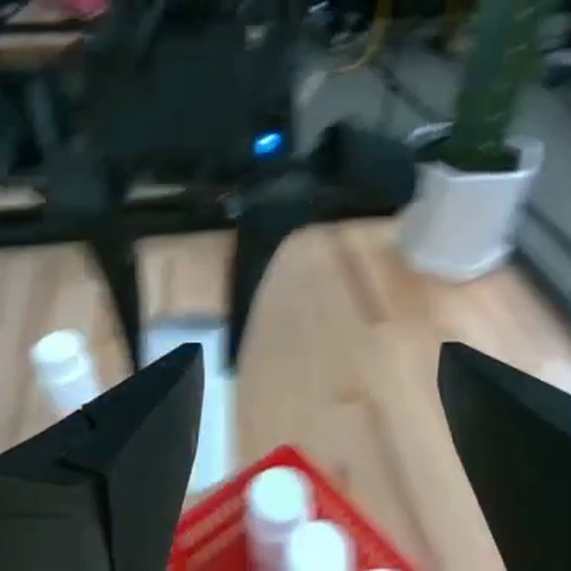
Query: Should a hand pushing the bottle near (59, 354) toward the gripper rest on its right side, camera's view?
Result: no
Query: Should someone behind the camera, looking the same way, grab the bottle near (59, 354) with their right or left hand to avoid reaching across their body?
Result: left
